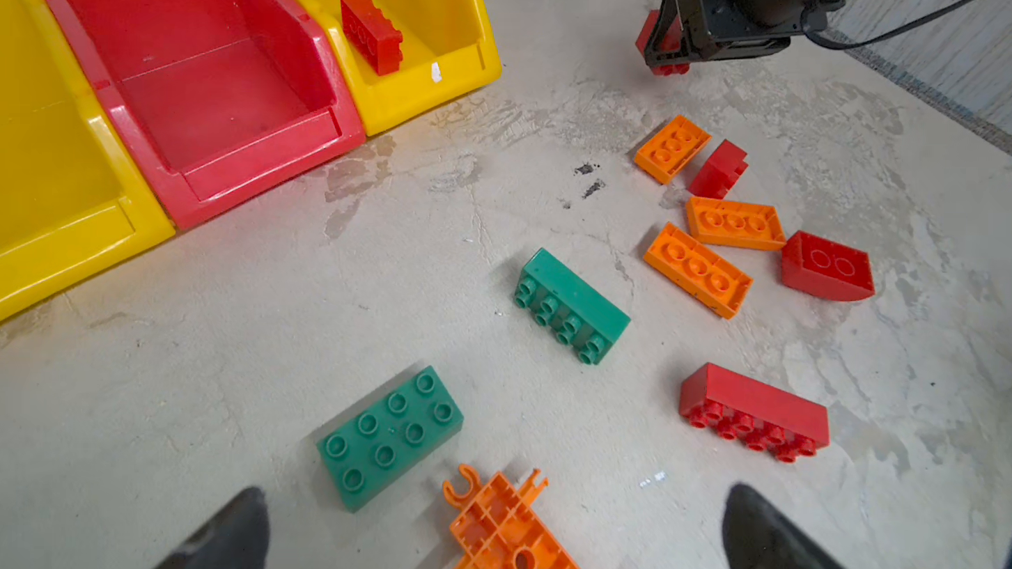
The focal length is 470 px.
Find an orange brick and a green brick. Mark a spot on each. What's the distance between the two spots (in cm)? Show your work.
Orange brick: at (684, 262), depth ≈ 31.2 cm
Green brick: at (388, 439), depth ≈ 22.3 cm
Offset in the image plane ≈ 19.3 cm
Depth offset = 31.2 - 22.3 = 8.9 cm
Distance = √(offset in the image plane² + depth offset²) = √(19.3² + 8.9²) = 21.3 cm
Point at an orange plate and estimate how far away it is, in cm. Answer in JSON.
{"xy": [726, 224], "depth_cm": 33.4}
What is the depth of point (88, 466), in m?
0.220
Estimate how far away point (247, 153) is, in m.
0.275
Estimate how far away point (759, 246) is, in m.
0.330
